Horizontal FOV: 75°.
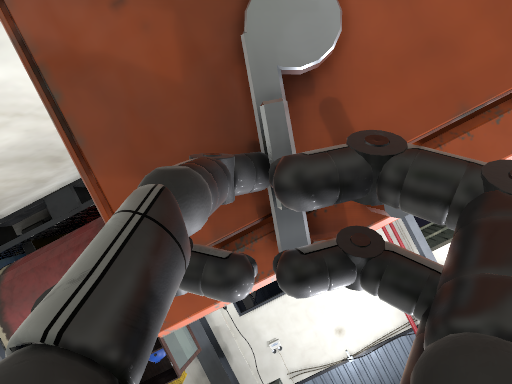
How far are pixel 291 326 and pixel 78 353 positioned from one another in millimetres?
8327

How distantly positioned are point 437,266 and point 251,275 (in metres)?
0.057

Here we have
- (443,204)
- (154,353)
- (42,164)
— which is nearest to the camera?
(443,204)

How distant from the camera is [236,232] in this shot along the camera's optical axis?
0.567 ft

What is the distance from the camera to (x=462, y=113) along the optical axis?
0.164 meters

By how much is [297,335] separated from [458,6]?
328.47 inches

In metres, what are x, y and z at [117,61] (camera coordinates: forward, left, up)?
(0.173, 0.072, 0.068)

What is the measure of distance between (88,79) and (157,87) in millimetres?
37

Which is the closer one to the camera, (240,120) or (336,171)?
(336,171)

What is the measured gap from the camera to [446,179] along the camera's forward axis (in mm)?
78

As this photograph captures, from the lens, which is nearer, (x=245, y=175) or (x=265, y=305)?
(x=245, y=175)

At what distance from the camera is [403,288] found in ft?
0.327

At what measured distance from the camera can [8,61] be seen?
728 mm

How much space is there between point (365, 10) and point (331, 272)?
13.4cm

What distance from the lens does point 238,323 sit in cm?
779.7

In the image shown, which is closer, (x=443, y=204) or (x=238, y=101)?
(x=443, y=204)

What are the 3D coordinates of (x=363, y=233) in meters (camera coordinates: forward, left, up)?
(0.115, -0.037, -0.014)

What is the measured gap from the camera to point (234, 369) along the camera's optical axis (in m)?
7.705

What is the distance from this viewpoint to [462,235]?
0.065 meters

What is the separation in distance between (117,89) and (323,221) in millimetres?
126

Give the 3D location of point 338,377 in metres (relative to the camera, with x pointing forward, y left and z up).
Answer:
(7.797, -1.928, -4.335)

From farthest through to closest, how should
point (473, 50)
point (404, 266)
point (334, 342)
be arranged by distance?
point (334, 342), point (473, 50), point (404, 266)

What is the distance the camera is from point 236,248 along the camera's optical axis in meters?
0.169
